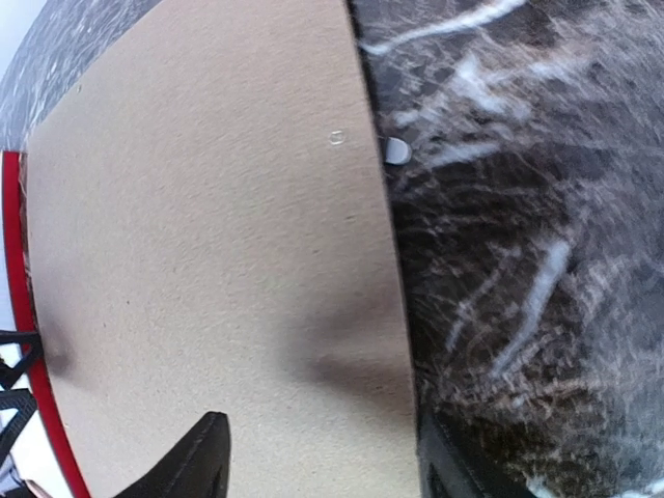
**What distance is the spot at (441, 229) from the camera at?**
0.094 m.

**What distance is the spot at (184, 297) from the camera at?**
0.139 m.

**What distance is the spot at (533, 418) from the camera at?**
0.082 m.

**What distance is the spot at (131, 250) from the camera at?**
0.156 m.

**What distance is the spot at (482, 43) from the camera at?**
0.085 m.

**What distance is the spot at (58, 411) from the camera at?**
0.246 m.

